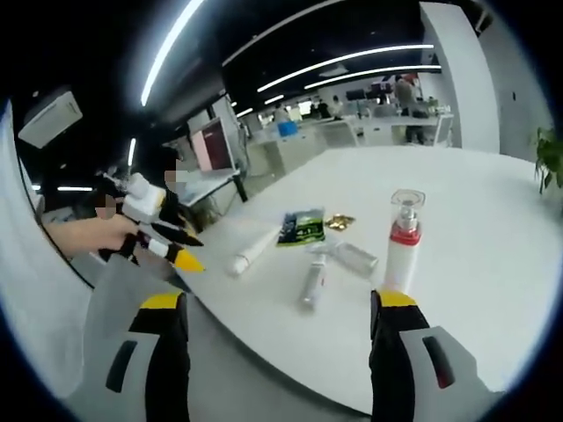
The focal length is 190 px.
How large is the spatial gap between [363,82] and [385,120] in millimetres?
3067

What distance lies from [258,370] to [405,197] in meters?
0.295

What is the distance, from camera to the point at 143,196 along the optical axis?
0.255 metres

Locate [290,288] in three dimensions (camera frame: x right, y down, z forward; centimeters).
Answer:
(2.2, 14.0, 32.1)

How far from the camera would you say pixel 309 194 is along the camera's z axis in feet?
2.180

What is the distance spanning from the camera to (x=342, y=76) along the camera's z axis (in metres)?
4.162

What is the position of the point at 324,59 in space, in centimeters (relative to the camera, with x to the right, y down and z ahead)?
(116.6, -392.0, 347.4)

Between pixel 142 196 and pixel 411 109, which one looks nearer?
pixel 142 196

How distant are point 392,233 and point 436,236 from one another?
0.747ft

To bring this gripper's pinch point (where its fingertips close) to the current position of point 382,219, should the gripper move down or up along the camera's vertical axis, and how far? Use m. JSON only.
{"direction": "up", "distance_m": 0.038}

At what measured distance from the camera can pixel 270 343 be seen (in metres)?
0.230

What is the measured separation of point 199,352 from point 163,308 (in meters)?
0.254

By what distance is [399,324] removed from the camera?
0.061 meters

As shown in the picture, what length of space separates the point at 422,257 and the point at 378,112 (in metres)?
4.240

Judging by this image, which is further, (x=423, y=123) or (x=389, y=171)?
(x=423, y=123)

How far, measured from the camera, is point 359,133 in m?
2.163

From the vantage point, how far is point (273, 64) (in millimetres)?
3499

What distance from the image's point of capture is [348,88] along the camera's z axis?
14.084 feet

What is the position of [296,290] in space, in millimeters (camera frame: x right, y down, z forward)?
(31, 141, 313)

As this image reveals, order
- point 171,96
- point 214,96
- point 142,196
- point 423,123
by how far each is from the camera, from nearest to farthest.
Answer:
point 142,196, point 214,96, point 171,96, point 423,123

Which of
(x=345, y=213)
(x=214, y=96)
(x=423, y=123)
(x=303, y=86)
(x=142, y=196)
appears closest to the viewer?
(x=142, y=196)

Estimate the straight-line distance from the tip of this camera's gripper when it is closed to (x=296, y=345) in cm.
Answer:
16.3

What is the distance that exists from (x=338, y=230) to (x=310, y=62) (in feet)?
16.751

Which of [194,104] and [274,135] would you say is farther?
[274,135]

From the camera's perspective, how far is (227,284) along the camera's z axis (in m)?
0.376

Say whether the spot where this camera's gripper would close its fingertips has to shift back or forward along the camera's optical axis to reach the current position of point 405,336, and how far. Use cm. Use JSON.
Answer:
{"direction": "back", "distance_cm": 7.5}

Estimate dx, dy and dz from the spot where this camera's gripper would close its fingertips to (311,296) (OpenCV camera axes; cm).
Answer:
(3.9, 7.4, 13.3)
